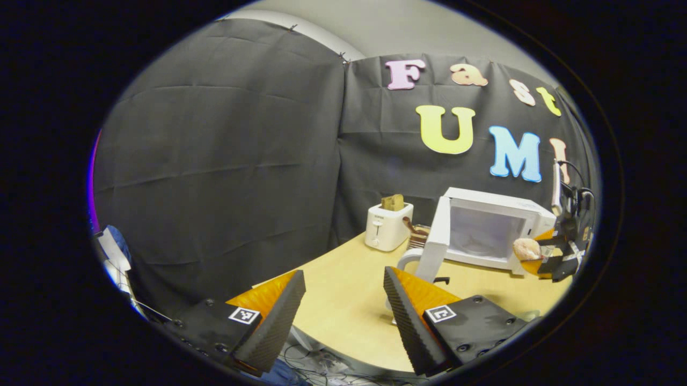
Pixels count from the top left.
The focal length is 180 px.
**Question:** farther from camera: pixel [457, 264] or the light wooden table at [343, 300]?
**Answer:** pixel [457, 264]

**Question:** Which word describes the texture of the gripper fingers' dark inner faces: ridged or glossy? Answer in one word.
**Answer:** Ridged

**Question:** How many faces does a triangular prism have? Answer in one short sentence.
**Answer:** A triangular prism has five faces.

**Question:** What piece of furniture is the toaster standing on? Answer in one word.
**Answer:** Table

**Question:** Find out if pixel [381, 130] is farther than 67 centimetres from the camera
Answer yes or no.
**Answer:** yes

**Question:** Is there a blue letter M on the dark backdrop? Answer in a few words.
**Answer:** Yes, there is.

